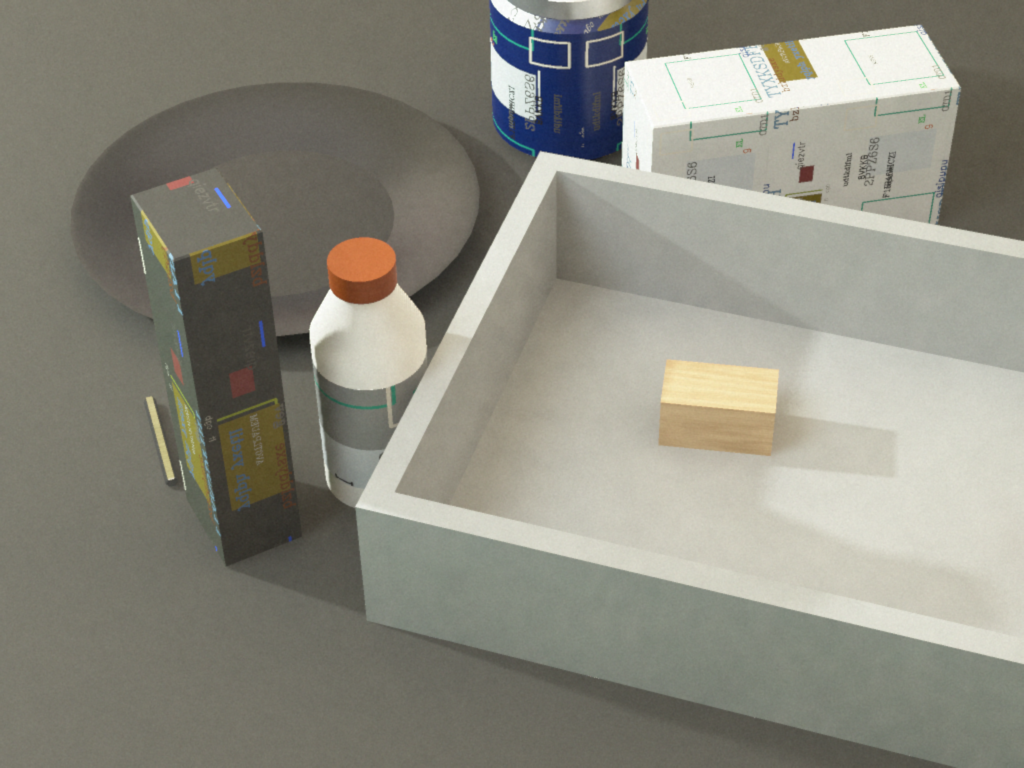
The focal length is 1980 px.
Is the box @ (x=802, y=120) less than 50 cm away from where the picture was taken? No.
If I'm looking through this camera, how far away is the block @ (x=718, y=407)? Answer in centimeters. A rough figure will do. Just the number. 94
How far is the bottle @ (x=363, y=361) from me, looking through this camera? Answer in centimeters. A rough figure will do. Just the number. 87
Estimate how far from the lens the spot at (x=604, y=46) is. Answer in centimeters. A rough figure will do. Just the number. 108
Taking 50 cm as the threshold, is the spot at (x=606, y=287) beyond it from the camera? Yes.
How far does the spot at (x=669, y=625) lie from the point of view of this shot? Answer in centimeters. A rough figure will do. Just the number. 83
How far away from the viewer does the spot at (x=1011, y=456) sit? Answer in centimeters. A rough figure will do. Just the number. 95
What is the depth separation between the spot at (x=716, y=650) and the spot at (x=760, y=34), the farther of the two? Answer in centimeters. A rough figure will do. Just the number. 40
